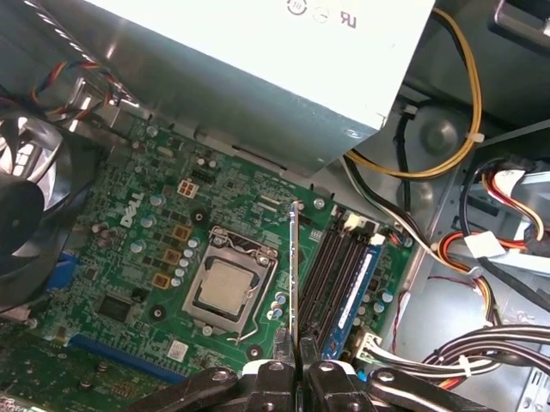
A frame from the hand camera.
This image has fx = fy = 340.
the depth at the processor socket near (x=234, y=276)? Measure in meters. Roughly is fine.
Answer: 0.24 m
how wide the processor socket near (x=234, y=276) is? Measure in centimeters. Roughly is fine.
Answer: 5 cm
